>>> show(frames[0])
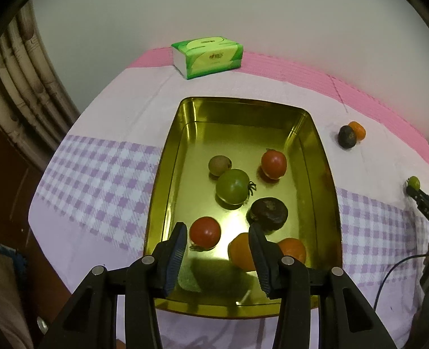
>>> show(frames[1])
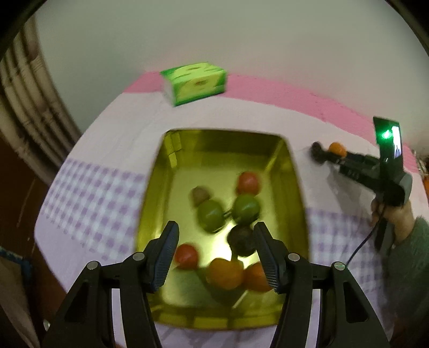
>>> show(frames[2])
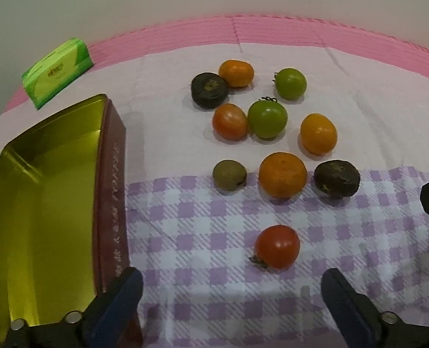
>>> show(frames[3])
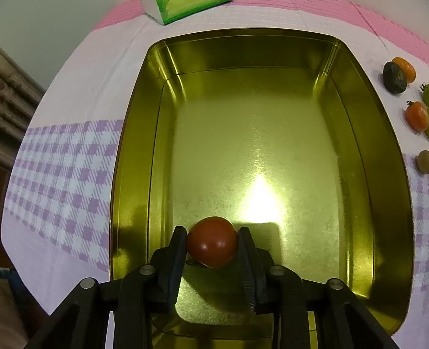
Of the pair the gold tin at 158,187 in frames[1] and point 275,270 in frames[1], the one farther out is the gold tin at 158,187 in frames[1].
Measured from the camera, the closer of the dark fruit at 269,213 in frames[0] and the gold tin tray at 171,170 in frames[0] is the dark fruit.
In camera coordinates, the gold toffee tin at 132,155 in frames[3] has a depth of 5 inches.
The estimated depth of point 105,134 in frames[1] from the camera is 11 inches.
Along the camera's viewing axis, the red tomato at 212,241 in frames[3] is 4 inches out.
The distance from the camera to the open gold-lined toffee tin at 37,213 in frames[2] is 8 inches.
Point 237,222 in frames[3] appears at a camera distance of 5 inches.
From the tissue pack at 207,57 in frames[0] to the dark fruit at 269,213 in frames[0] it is 12 inches.
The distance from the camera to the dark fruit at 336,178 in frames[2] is 6 inches.
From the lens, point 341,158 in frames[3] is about 5 inches away.
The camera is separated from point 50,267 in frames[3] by 5 inches.
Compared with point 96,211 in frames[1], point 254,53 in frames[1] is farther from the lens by 6 inches.
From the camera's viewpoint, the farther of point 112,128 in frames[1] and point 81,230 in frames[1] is point 112,128 in frames[1].
